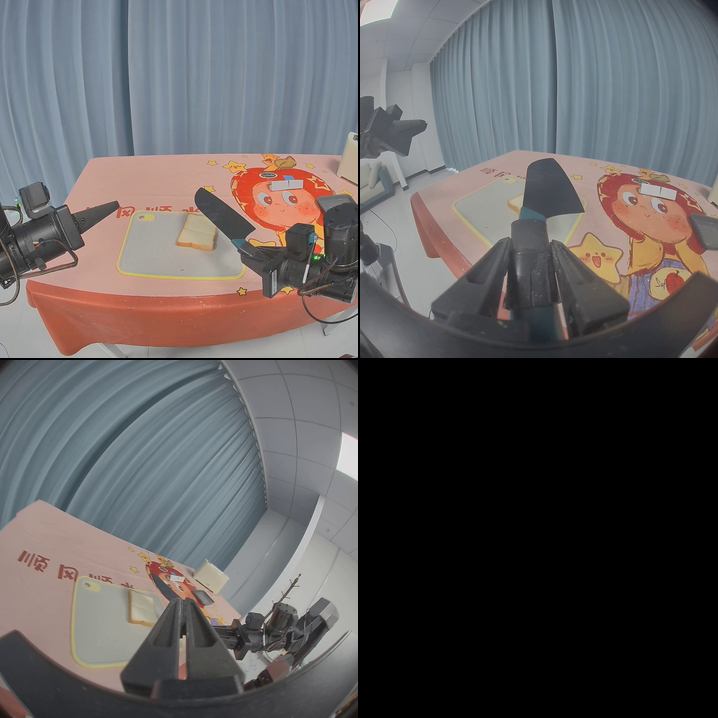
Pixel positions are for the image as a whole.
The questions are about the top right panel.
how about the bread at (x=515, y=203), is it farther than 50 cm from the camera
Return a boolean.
false
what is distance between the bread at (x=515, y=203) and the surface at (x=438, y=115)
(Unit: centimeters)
approximately 320.6 cm
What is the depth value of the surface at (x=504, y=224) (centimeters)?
approximately 19.9 cm
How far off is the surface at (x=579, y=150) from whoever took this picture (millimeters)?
approximately 1019 mm
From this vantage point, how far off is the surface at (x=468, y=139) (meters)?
approximately 1.749 m
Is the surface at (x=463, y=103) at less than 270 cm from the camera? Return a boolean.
true
